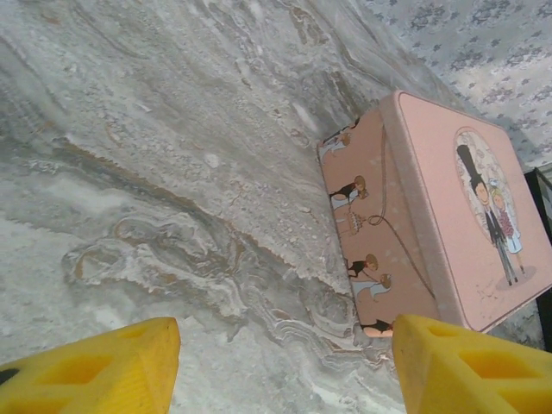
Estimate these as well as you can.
### So is the point at [86, 36] further from the camera than 0.12 metres, would you say?
Yes

### Depth-wise, which is further back, the point at [210, 323] or the point at [269, 210]?
point at [269, 210]

### Any idea how far the point at [296, 93] is from the point at [454, 52] in m? Digits only.
0.398

### How far into the scene is the point at [296, 93], counting from the camera in m? Digits only.
0.310

### Does the point at [313, 330] sit beyond the 0.3 metres mark from the camera?
No

### Would the point at [315, 355] be farther from the viewpoint than the point at [454, 52]?
No

